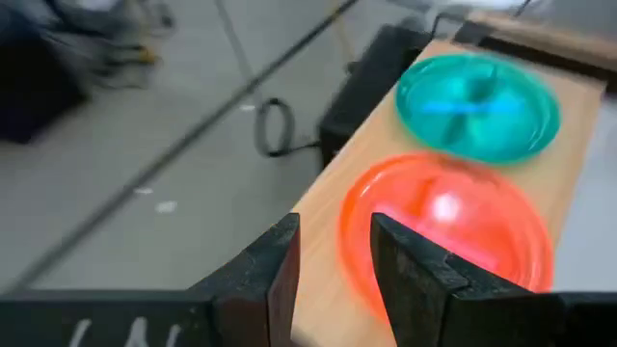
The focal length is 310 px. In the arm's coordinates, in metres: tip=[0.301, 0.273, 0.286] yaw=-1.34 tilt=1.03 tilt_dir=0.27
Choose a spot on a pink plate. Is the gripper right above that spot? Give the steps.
Pink plate: at (454, 231)
Going straight down, the gripper lands at: (340, 329)
Error right in the image ≈ 0.097 m
Error up in the image ≈ 0.070 m
Image right, in the arm's axes = (cos(yaw), sin(yaw)) = (cos(-1.34), sin(-1.34)) = (0.229, -0.973)
Image up, in the arm's axes = (-sin(yaw), cos(yaw)) = (0.973, 0.229)
Move = error right × image right + error up × image up = 0.097 × (0.229, -0.973) + 0.070 × (0.973, 0.229) = (0.090, -0.078) m
Target = tip + move = (0.301, 0.273) + (0.090, -0.078) = (0.391, 0.195) m
Length of the move = √(0.090² + (-0.078)²) = 0.119 m
Lined up (within 0.02 m)? 0.119 ≥ 0.02, so no
